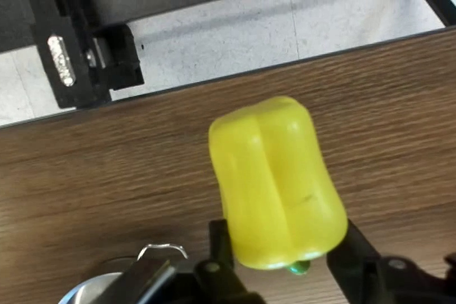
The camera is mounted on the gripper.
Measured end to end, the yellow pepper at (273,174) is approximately 6.6 cm.
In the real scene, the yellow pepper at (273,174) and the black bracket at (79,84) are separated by 12.7 cm, point to point.
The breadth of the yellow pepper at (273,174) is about 4.1 cm.
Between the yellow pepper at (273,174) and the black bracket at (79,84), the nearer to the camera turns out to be the yellow pepper.
